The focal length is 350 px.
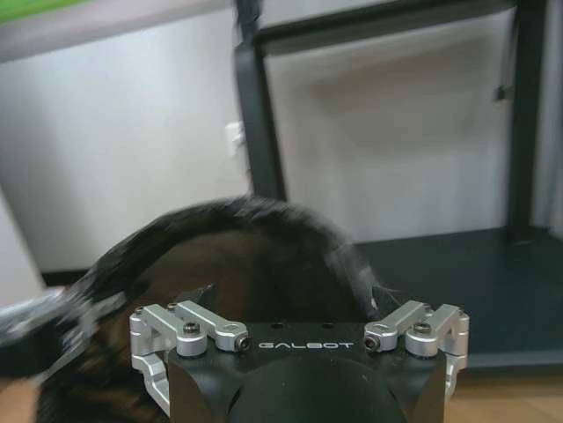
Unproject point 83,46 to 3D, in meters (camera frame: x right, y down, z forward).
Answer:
(-0.496, -0.426, 0.869)

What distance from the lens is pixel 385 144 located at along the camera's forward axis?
2.781 feet

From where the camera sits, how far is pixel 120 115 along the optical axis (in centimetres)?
92.2

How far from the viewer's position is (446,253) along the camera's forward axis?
782mm

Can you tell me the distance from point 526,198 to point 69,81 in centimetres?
114.9

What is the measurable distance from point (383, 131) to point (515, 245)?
39.1 cm

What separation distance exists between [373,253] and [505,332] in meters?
0.339

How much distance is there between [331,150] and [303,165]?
7.9 cm

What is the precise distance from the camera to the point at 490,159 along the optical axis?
82.4 cm

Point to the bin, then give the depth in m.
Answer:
(237, 256), 0.320 m

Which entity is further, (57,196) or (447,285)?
(57,196)

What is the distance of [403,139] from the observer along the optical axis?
83.6cm

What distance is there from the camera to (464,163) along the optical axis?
83.5 cm

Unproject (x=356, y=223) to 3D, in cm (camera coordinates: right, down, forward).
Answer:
(21.2, 2.6, 93.0)

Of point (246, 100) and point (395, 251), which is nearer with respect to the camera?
point (246, 100)

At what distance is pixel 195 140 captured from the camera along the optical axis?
3.003ft

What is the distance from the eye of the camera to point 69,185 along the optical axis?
1.025m

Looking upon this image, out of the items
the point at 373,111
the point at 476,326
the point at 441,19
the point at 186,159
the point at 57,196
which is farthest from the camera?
the point at 57,196
